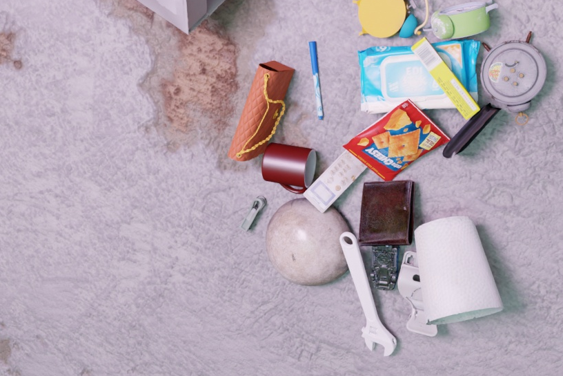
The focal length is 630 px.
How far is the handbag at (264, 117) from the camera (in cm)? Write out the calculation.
Endpoints: (279, 62), (245, 160)
Physical span: about 18.7 cm
Apparent span = sqrt((279 - 245)^2 + (160 - 62)^2) = 104 px
Depth = focal length * physical span / apparent span = 630 * 18.7 / 104 = 113.3 cm
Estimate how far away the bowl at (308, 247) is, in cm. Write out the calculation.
Endpoints: (303, 198), (303, 285)
Physical span: about 16.4 cm
Apparent span = 285 - 198 = 87 px
Depth = focal length * physical span / apparent span = 630 * 16.4 / 87 = 118.8 cm
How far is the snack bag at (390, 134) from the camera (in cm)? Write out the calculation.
Endpoints: (364, 164), (430, 118)
Physical span: about 14.0 cm
Apparent span = sqrt((430 - 364)^2 + (164 - 118)^2) = 80 px
Depth = focal length * physical span / apparent span = 630 * 14.0 / 80 = 110.2 cm
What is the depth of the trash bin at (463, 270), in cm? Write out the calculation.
Endpoints: (443, 218), (466, 320)
Physical span: about 18.0 cm
Apparent span = sqrt((466 - 443)^2 + (320 - 218)^2) = 105 px
Depth = focal length * physical span / apparent span = 630 * 18.0 / 105 = 108.0 cm
